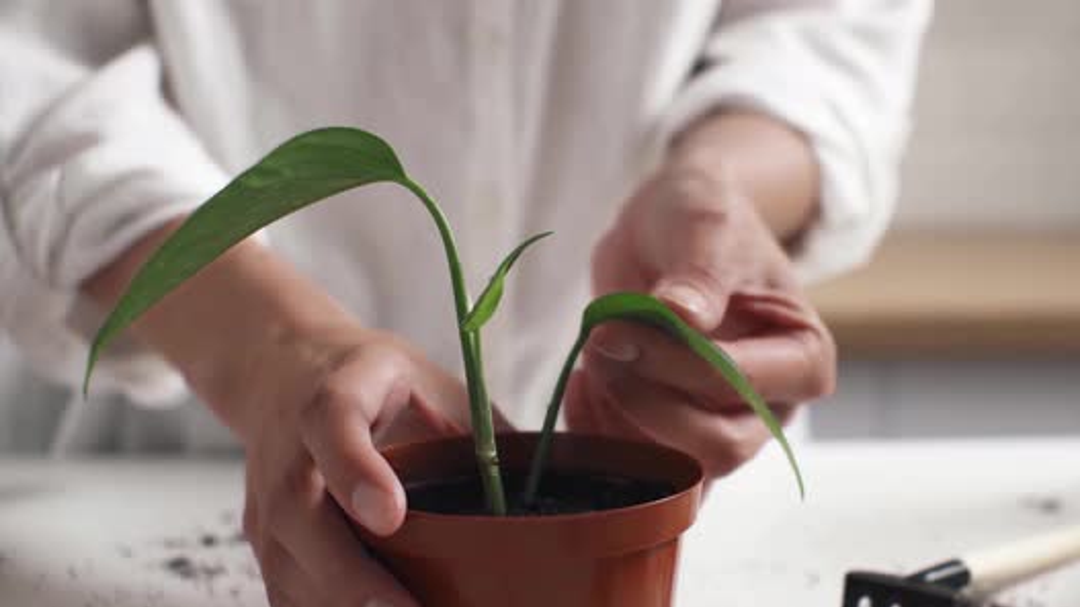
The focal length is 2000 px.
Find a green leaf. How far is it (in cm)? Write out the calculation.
Location: (253, 210)
Opposite edges: (85, 374), (371, 136)
Size in pixels = √((371 − 85)² + (374 − 136)²) = 372 px
Actual size ≈ 11.3 cm
Depth = focal length × actual size ÷ size in pixels = 2000 × 11.3 ÷ 372 = 60.8 cm
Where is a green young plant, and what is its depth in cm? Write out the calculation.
Location: (380, 165)
Opposite edges: (201, 208), (792, 454)
Size in pixels = √((792 − 201)² + (454 − 208)²) = 640 px
Actual size ≈ 19.4 cm
Depth = focal length × actual size ÷ size in pixels = 2000 × 19.4 ÷ 640 = 60.6 cm
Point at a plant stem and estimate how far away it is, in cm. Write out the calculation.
Location: (468, 361)
Opposite edges: (406, 177), (501, 513)
Size in pixels = √((501 − 406)² + (513 − 177)²) = 349 px
Actual size ≈ 11.6 cm
Depth = focal length × actual size ÷ size in pixels = 2000 × 11.6 ÷ 349 = 66.5 cm
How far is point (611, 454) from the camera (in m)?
0.713
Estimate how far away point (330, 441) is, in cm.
66.4
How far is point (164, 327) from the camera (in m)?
0.872
